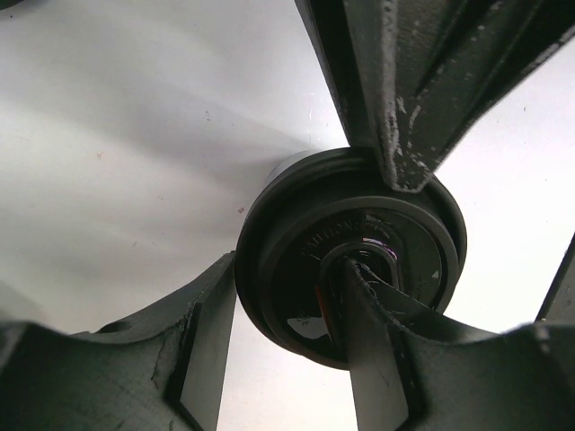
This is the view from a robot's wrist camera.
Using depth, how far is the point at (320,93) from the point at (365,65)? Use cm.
roughly 14.4 centimeters

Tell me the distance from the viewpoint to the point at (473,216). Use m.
roughly 0.251 meters

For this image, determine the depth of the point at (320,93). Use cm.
roughly 21.7 centimeters

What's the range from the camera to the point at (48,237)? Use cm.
roughly 20.3 centimeters

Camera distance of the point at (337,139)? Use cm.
roughly 22.4 centimeters

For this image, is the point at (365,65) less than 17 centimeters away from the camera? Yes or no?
yes

